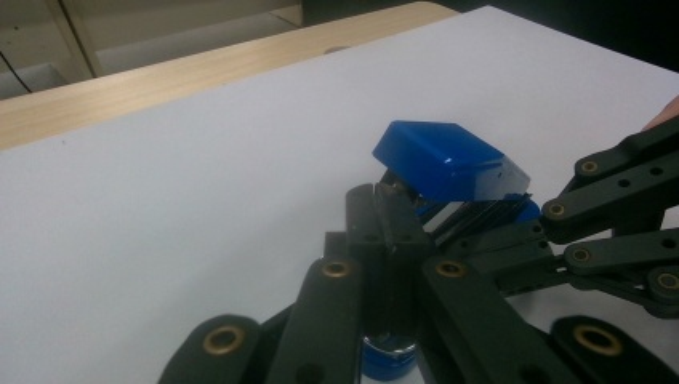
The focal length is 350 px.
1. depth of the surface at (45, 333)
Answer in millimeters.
133 mm
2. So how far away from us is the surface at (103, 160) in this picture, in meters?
0.199 m
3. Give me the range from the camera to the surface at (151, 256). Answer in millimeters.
160 mm
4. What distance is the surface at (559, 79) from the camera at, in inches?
13.0 in
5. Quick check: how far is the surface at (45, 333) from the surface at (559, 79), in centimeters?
41.2 cm
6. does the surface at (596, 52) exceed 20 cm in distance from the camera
yes
